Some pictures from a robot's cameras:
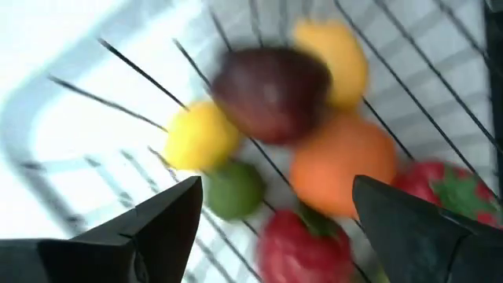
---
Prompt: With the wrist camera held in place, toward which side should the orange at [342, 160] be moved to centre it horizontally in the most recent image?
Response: left

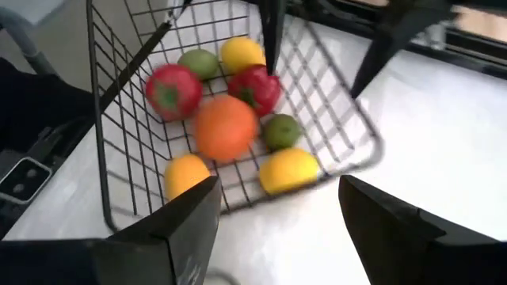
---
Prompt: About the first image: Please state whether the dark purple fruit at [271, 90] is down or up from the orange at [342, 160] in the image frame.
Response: up

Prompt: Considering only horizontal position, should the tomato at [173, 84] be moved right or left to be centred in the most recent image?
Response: right

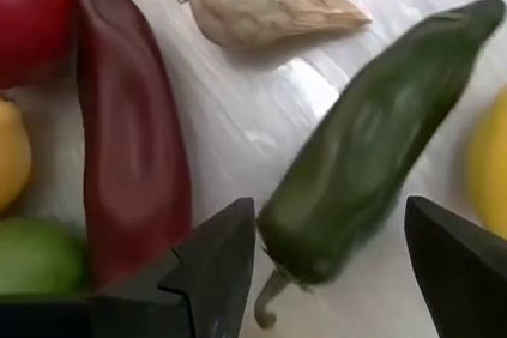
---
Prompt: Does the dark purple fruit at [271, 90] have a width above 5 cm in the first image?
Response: yes

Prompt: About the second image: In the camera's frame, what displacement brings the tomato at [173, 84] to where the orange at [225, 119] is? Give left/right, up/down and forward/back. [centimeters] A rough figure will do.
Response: right: 7 cm; down: 5 cm; back: 3 cm

